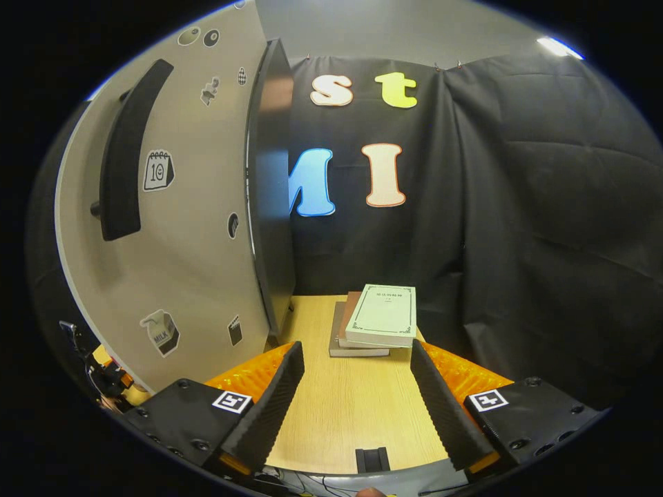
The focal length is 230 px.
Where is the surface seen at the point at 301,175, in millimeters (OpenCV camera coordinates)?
(-117, -306, 771)

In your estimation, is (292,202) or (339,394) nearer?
(339,394)

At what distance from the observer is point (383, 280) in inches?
32.82

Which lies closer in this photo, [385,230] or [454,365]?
[454,365]

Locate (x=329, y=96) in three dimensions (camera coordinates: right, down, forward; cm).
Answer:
(-3.4, -71.8, 71.1)

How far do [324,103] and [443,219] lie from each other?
0.715m

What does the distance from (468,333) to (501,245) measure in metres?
0.371

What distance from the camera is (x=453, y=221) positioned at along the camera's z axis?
0.711 meters

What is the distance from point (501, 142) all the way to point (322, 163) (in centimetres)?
65.2

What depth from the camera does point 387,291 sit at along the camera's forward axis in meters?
0.608

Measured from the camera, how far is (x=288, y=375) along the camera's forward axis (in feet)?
0.355

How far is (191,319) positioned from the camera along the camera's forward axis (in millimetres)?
198

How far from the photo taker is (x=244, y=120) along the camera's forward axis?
0.295 m

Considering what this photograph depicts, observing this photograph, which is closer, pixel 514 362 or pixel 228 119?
pixel 228 119

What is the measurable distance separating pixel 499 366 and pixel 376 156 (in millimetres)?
994

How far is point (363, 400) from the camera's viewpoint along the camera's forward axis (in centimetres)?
35.0

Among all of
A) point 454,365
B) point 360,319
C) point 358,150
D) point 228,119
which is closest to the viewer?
point 454,365

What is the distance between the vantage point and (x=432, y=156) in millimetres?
721

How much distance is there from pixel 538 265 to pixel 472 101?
2.367 feet

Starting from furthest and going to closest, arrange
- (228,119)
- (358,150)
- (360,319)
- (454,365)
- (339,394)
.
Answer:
(358,150), (360,319), (339,394), (228,119), (454,365)

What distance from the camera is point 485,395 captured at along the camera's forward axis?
0.176 feet

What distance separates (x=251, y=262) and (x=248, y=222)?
3.21 inches

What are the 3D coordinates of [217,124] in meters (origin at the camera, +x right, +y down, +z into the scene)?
(-0.159, -0.188, 0.222)
